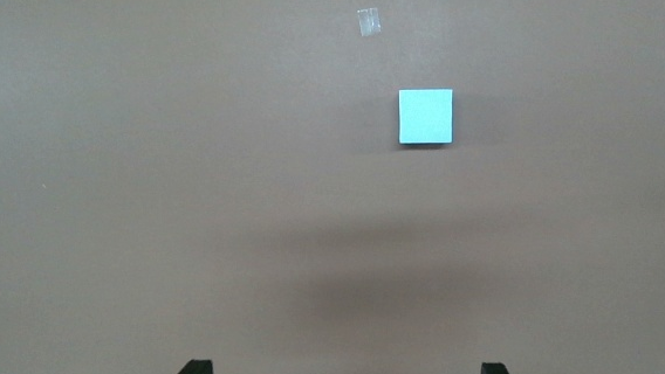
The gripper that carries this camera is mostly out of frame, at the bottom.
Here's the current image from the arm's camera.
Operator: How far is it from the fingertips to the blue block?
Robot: 40.3 cm.
